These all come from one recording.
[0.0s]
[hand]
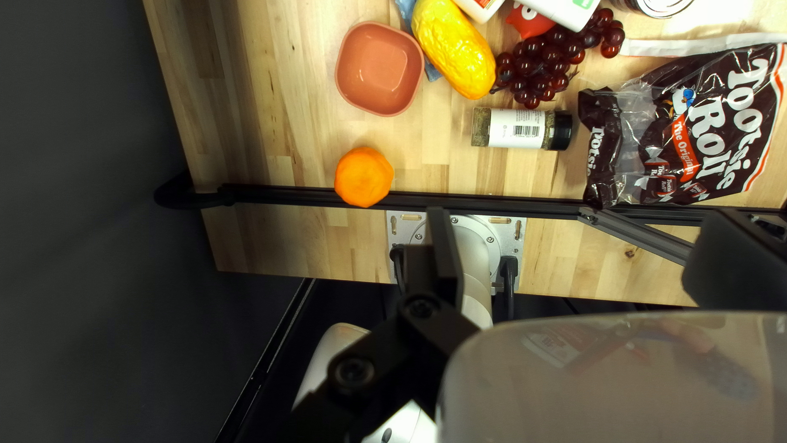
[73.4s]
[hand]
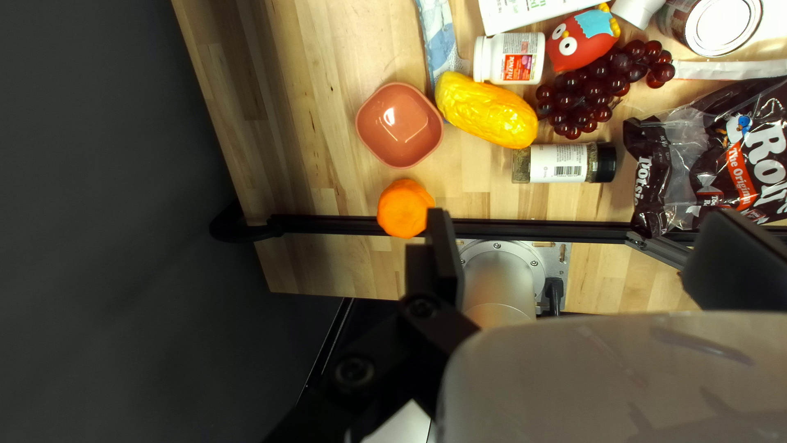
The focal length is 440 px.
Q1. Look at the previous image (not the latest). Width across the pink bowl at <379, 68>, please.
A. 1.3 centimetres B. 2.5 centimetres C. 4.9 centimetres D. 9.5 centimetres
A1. D

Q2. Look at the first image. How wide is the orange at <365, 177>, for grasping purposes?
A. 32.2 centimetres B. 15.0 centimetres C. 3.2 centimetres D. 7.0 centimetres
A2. D

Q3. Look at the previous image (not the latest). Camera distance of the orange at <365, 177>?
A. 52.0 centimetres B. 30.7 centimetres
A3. A

